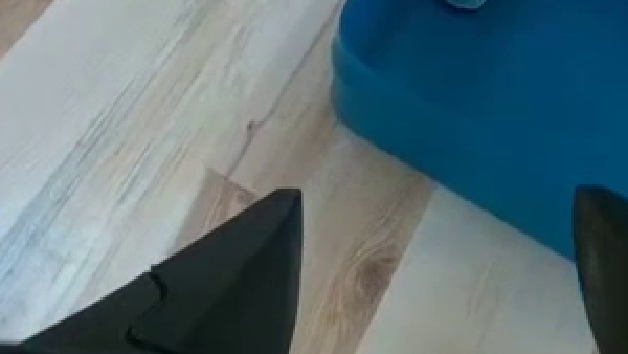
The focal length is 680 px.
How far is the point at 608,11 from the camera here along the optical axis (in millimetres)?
326

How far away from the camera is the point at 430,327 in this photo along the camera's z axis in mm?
271

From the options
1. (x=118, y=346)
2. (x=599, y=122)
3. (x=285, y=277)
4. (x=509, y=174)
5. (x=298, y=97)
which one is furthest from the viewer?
(x=599, y=122)

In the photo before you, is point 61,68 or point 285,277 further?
point 61,68

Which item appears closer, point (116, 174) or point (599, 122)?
point (116, 174)

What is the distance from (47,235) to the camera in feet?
0.847

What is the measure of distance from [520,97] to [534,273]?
0.263 feet

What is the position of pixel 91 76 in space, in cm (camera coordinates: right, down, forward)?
(-8.8, -4.0, 27.6)

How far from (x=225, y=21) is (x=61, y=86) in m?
0.070

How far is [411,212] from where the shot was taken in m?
0.282

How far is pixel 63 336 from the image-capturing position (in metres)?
0.066

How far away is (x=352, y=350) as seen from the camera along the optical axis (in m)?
0.264

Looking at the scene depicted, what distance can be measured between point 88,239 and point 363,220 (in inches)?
4.07

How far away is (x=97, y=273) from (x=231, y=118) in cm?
7.7

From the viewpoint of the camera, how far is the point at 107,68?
278 millimetres

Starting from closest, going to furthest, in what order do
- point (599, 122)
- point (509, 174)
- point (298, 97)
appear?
point (509, 174), point (298, 97), point (599, 122)

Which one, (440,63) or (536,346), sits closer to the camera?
(536,346)

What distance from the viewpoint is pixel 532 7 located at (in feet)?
1.050

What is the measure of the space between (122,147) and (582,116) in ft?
0.670

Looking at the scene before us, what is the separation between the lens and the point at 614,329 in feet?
0.293

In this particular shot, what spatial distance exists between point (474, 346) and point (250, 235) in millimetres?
205

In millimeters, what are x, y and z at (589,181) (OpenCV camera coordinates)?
(125, 2, 298)

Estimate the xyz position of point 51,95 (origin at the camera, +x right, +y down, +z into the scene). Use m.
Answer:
(-0.101, -0.032, 0.272)
